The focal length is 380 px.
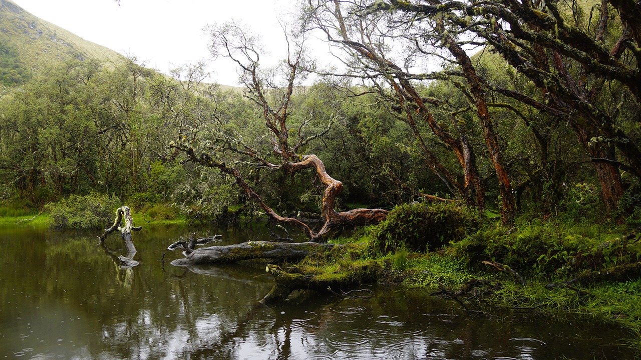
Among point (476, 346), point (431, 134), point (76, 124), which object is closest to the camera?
point (476, 346)

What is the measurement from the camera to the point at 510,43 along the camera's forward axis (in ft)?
25.3

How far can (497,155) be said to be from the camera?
9.56 meters

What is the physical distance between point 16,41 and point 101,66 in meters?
32.9

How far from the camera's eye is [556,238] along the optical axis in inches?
278

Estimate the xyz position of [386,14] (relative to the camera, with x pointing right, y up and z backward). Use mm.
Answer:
(1743, 4381, -10141)

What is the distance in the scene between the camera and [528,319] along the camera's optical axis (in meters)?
5.77

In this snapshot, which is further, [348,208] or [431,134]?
[348,208]

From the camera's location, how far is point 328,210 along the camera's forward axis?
12547 mm

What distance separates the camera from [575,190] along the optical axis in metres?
10.1

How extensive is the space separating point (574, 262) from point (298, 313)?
4821 millimetres

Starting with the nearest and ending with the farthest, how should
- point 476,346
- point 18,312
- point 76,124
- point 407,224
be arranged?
point 476,346
point 18,312
point 407,224
point 76,124

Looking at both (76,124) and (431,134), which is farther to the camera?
(76,124)

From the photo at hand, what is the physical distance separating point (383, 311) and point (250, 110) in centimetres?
2615

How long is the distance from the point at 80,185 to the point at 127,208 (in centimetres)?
1717

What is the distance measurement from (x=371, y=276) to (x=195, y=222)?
673 inches

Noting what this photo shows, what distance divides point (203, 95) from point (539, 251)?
34.4 m

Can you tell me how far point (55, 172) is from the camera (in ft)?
88.4

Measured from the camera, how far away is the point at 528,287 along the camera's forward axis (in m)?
6.58

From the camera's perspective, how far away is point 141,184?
2775cm

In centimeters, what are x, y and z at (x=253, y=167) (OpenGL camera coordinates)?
(-288, 55, -1650)

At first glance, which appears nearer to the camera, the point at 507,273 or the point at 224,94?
the point at 507,273

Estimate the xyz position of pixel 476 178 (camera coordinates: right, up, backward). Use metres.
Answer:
(4.54, 0.04, -11.16)
